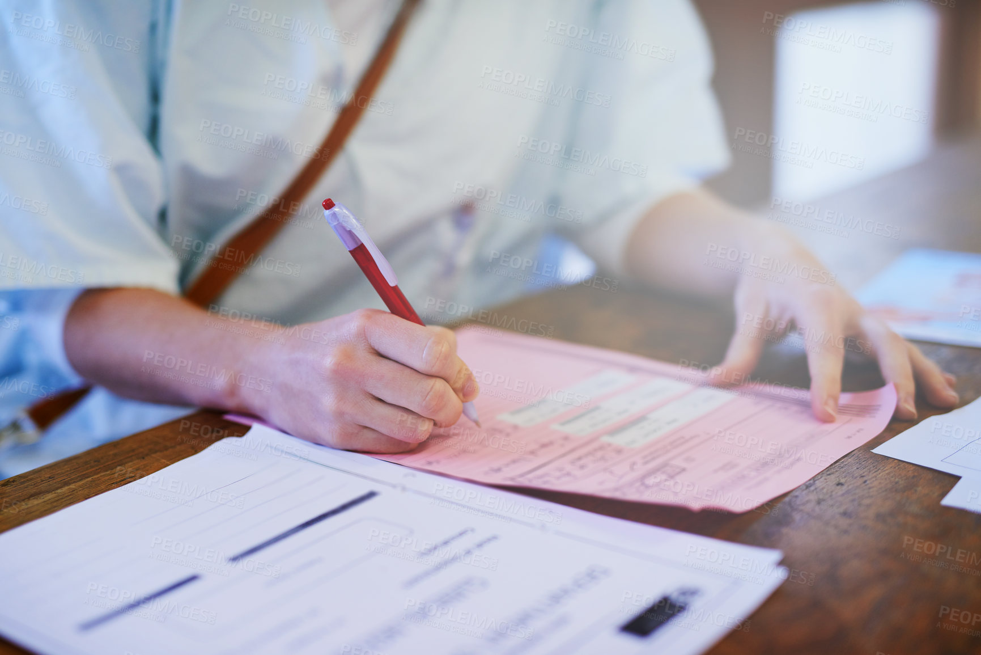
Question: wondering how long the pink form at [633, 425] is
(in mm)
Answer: 314 mm

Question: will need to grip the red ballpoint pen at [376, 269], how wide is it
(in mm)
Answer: 13 mm

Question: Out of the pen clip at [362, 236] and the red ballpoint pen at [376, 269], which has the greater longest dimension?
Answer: The red ballpoint pen

